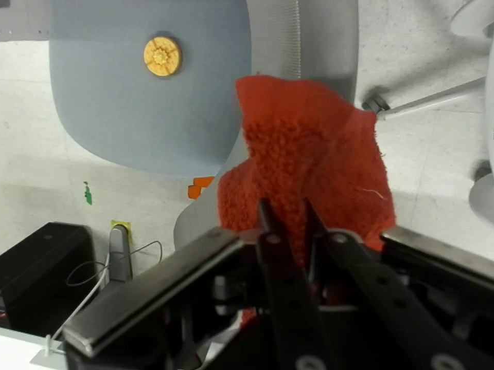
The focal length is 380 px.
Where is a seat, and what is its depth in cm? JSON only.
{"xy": [115, 118], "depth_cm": 79.4}
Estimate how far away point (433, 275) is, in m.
0.114
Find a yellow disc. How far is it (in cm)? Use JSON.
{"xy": [162, 57], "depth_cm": 71.2}
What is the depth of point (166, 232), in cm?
140.4
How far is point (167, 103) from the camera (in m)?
0.757
